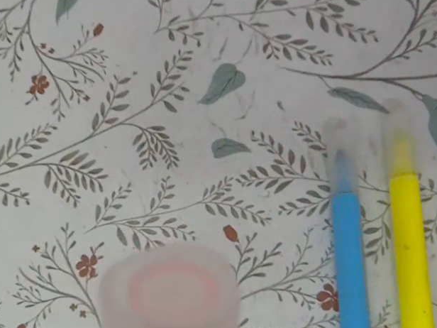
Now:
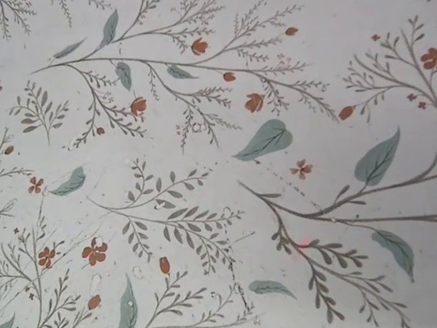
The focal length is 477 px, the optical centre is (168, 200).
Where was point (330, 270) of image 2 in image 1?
out of view
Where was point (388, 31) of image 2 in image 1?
[45, 241]
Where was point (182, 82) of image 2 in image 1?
out of view
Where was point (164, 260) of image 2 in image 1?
out of view
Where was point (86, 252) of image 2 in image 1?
out of view
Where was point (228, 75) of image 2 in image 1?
out of view
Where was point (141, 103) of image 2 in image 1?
out of view
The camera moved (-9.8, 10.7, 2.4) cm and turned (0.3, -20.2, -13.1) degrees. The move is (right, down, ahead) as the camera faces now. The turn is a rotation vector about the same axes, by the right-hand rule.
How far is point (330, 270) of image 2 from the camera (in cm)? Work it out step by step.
Match in image 1: out of view, so can't triangulate
Depth by eye ≈ 24.4 cm
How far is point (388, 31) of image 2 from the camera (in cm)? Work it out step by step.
Match in image 1: (45, 241)
Lens distortion: small, but non-square pixels can throw off triangulation
Depth by eye ≈ 26.6 cm
